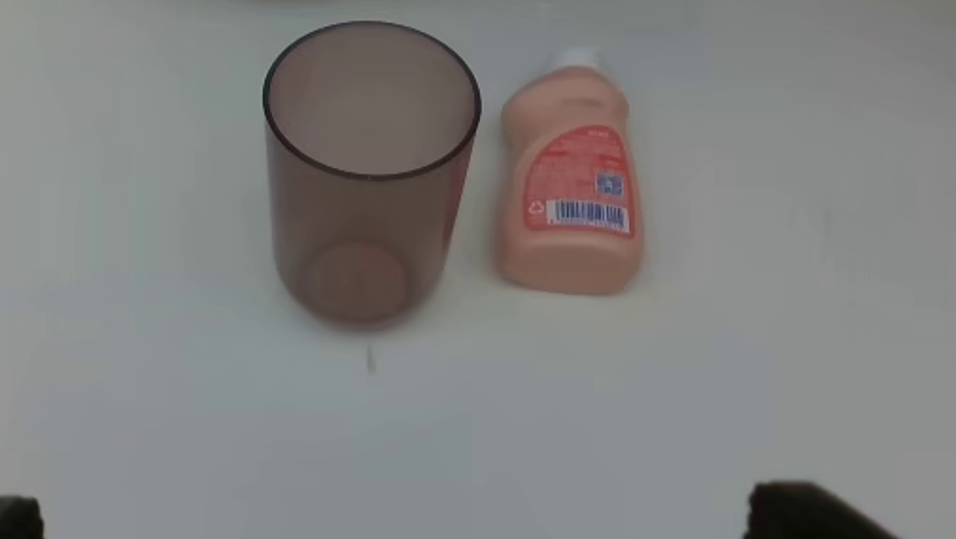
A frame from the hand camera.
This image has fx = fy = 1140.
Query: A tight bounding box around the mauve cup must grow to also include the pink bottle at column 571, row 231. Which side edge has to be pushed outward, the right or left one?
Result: right
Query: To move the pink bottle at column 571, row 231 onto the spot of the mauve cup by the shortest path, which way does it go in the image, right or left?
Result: left
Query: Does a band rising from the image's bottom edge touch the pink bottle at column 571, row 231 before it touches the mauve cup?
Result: yes
